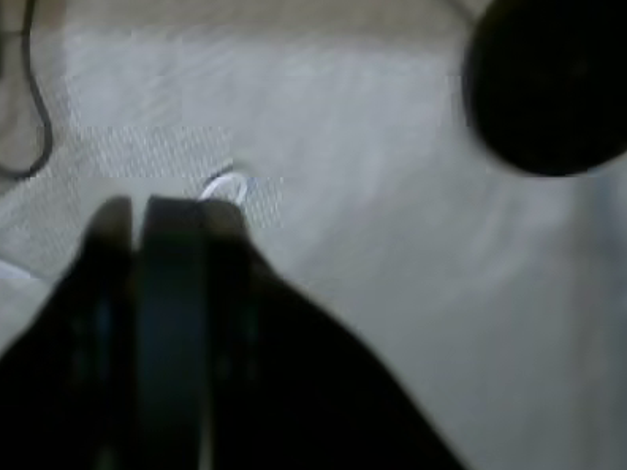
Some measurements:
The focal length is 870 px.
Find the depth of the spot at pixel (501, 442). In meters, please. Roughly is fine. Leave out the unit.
1.06

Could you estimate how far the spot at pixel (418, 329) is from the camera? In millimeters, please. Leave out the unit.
955

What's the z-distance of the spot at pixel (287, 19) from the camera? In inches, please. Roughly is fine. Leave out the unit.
30

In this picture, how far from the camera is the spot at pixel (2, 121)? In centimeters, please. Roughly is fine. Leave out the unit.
75

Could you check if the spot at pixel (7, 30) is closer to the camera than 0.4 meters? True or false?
False

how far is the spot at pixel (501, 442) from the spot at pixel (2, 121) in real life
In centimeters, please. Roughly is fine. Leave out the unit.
68

